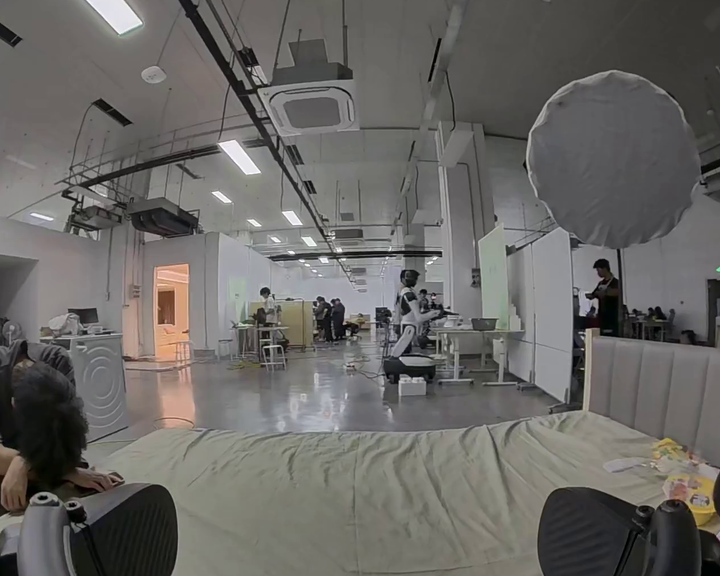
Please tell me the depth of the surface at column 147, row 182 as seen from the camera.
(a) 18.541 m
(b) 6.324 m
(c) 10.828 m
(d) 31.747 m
b
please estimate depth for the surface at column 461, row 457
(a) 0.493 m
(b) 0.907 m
b
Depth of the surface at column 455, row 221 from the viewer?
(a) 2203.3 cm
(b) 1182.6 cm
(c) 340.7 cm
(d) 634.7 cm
d
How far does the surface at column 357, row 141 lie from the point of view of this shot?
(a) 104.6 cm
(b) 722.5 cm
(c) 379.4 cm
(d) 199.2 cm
b
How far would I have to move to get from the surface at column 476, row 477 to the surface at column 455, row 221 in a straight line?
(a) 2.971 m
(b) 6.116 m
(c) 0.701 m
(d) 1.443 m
b
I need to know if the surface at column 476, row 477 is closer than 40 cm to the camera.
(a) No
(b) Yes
a
